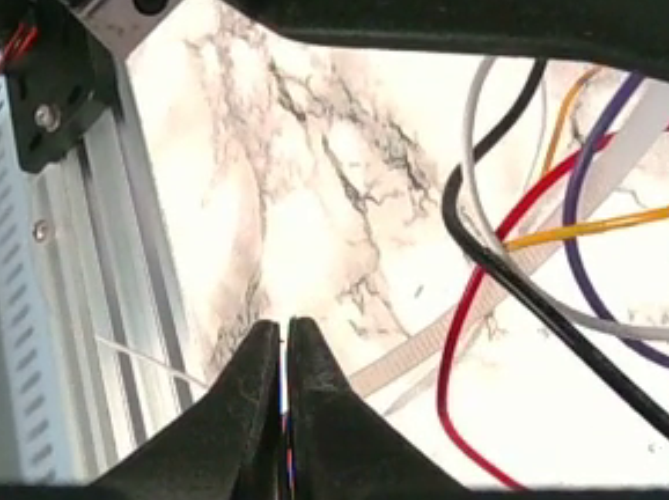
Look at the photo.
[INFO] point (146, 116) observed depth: 35.8 centimetres.
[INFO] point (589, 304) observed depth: 21.7 centimetres.
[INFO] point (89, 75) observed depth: 37.8 centimetres.
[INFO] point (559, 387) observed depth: 21.9 centimetres.
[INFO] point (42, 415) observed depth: 38.2 centimetres.
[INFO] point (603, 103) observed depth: 22.1 centimetres.
